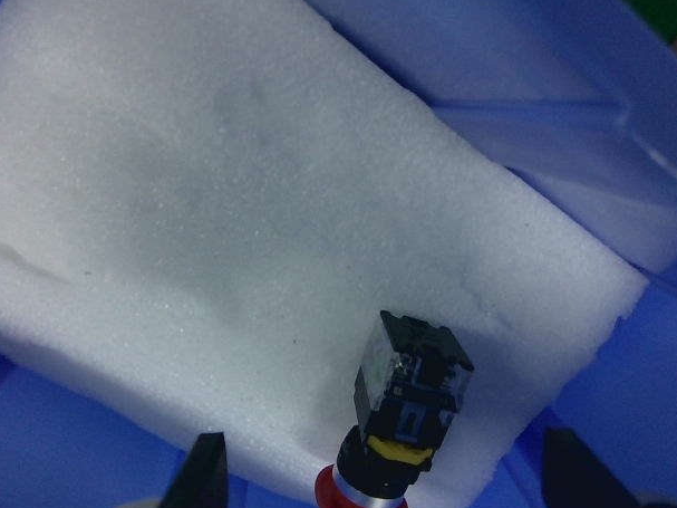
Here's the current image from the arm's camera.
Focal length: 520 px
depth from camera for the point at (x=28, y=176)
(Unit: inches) 7.0
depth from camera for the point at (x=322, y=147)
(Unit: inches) 7.3
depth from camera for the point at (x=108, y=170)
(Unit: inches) 7.1
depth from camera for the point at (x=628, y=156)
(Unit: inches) 3.9
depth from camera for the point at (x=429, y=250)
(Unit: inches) 7.9
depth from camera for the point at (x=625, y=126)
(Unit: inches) 3.5
